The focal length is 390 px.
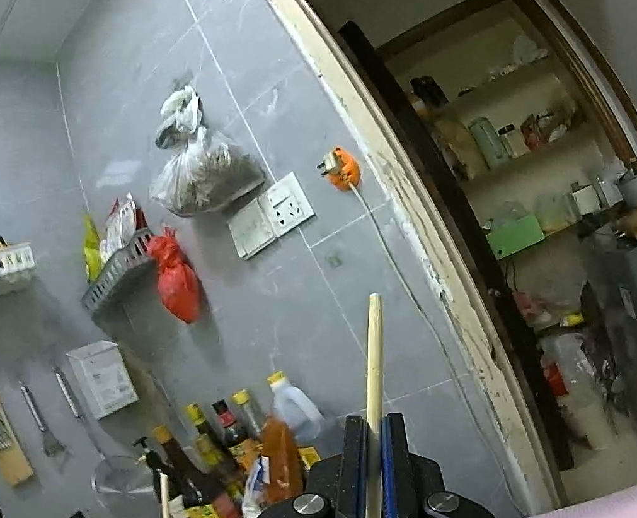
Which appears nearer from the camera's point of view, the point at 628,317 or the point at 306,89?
the point at 306,89

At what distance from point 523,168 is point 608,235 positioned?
80.6 centimetres

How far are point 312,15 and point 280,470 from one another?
85.0 cm

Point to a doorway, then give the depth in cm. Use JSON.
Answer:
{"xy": [584, 218], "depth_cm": 140.9}

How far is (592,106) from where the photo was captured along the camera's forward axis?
135.0 centimetres

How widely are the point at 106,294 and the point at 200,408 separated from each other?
356 mm

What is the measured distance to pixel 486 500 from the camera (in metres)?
0.568

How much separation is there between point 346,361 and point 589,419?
48.54 inches

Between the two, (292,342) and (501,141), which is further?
(501,141)

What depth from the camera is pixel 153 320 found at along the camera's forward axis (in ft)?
2.952

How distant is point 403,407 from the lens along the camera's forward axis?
0.625 meters

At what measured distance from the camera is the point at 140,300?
35.89 inches

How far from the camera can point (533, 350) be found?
125.2 cm

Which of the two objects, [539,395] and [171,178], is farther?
[539,395]

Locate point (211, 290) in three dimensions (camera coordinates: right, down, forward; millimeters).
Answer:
(-224, 60, 787)

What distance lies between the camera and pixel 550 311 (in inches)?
62.14

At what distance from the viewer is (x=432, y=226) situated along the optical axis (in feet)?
1.937

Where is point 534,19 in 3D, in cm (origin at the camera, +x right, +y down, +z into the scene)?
(96.1, -121.9, 139.6)
